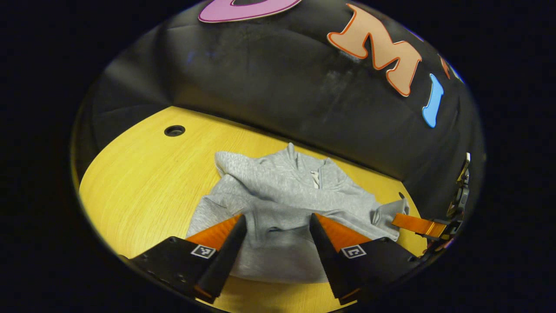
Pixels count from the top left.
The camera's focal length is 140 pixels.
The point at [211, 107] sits 12.7 in from the camera.
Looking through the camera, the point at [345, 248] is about 2.7 in away.
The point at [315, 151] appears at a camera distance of 15.7 in.
